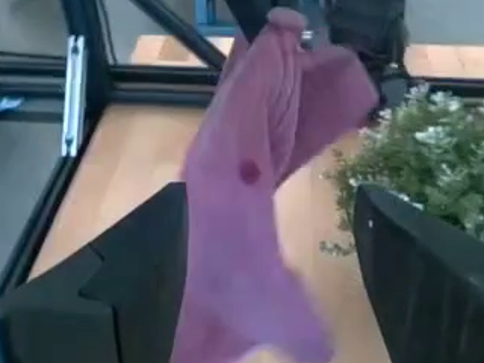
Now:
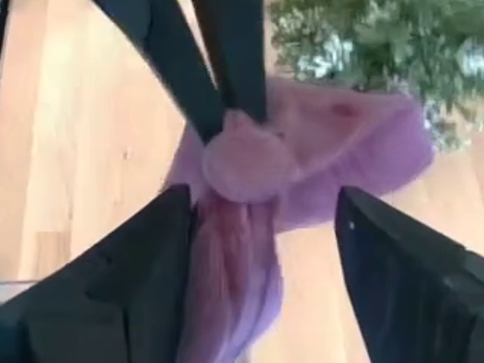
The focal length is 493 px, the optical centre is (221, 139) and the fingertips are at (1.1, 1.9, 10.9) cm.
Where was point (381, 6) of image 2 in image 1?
[453, 169]
